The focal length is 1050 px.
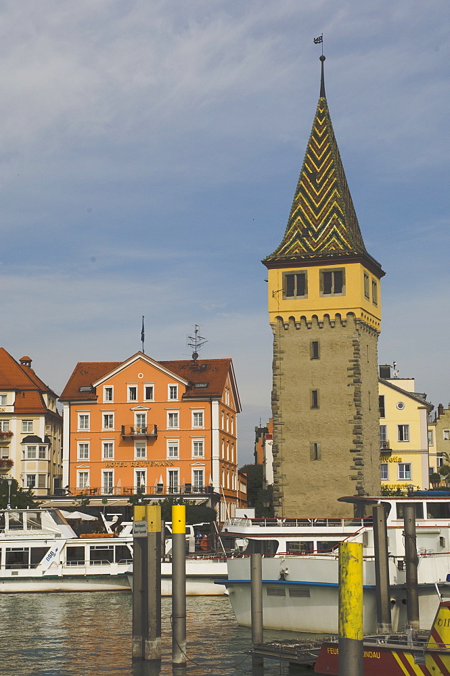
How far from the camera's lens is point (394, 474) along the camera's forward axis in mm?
74375

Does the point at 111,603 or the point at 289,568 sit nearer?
the point at 289,568

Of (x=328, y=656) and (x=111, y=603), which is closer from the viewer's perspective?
(x=328, y=656)

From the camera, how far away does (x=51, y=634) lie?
1339 inches

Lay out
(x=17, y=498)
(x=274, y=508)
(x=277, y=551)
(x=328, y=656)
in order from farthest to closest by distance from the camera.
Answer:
(x=17, y=498)
(x=274, y=508)
(x=277, y=551)
(x=328, y=656)

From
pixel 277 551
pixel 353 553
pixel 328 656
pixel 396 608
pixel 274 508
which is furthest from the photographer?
pixel 274 508

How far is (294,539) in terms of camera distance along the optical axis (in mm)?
37906

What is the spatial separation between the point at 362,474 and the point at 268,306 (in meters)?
11.5

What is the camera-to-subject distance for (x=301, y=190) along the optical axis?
65.4 meters

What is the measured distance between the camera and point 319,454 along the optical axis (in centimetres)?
5938

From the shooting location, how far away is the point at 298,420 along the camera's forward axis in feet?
198

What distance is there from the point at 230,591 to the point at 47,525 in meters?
22.3

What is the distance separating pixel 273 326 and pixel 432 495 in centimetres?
2815

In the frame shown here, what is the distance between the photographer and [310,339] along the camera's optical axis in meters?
61.3

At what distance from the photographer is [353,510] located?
57750 mm

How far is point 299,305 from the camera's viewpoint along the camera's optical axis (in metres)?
61.8

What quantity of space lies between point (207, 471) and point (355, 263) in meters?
24.9

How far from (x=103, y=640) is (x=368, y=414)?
105ft

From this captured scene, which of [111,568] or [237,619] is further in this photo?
[111,568]

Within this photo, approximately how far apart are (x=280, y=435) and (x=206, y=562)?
13005mm

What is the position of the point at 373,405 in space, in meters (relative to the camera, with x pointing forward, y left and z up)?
(63.12, -8.95, -4.05)

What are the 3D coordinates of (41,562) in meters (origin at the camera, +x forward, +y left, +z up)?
(52.62, 9.19, -11.25)

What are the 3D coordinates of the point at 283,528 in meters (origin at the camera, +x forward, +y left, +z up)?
(39.25, -2.20, -7.12)
